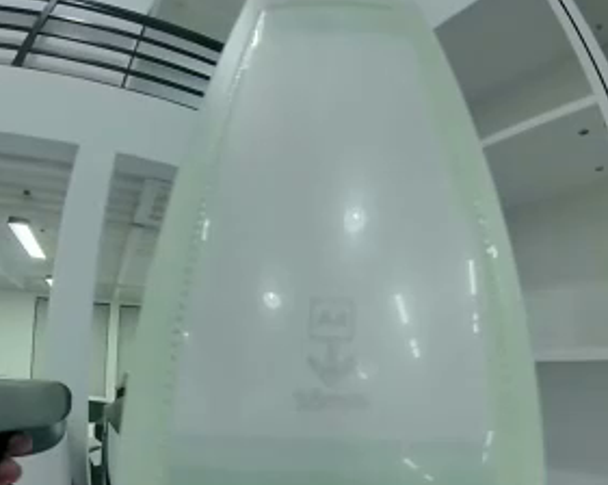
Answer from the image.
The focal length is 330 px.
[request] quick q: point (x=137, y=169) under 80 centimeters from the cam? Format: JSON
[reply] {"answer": false}
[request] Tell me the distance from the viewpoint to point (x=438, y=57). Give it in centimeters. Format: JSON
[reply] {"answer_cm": 11.6}
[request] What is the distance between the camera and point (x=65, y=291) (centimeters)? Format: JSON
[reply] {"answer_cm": 138.7}
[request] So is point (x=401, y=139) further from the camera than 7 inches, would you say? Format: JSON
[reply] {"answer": false}
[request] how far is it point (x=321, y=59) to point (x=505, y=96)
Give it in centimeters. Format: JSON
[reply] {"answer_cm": 79.4}
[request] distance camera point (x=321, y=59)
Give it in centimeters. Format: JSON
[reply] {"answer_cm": 11.1}
